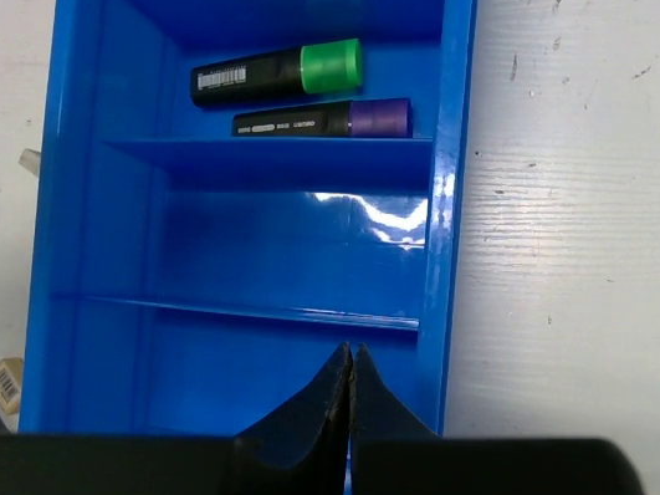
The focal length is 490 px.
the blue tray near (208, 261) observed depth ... 29.7 cm
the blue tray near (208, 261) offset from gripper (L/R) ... 9.5 cm to the left
